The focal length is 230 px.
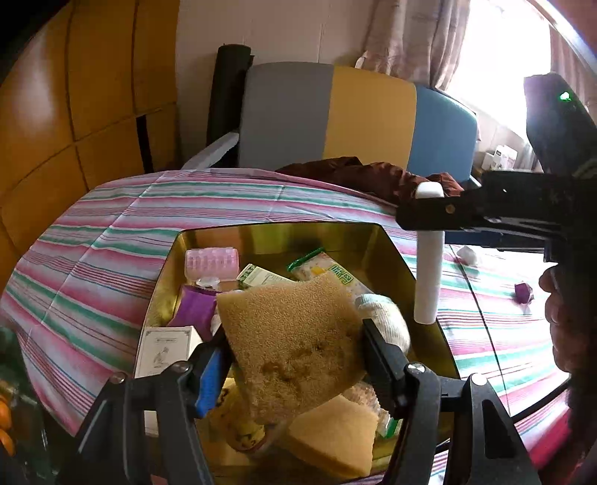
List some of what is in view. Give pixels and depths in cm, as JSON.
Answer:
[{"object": "sponge", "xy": [295, 336], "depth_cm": 9.6}]

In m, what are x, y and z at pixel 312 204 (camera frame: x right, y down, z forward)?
(0.029, -0.109, 0.426)

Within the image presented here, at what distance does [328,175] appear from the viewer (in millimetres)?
587

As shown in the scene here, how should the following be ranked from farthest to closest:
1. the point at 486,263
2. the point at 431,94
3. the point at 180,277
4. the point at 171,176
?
the point at 431,94
the point at 171,176
the point at 486,263
the point at 180,277

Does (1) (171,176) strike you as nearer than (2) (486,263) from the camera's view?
No

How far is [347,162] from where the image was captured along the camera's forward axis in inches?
23.42

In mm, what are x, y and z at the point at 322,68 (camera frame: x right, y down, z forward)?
(107, -816, 711)

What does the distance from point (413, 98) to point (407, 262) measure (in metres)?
0.876

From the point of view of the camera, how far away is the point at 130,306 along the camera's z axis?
0.237 meters

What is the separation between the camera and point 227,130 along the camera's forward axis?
0.917 m

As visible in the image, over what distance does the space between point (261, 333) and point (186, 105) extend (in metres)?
1.460

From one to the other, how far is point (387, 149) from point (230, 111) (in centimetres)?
72.7

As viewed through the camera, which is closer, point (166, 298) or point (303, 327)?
point (303, 327)

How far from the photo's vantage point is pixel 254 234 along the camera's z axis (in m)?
0.297

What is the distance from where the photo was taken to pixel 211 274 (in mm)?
256

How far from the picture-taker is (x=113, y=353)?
187 millimetres

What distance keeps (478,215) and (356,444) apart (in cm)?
15.3

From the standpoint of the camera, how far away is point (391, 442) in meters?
0.152
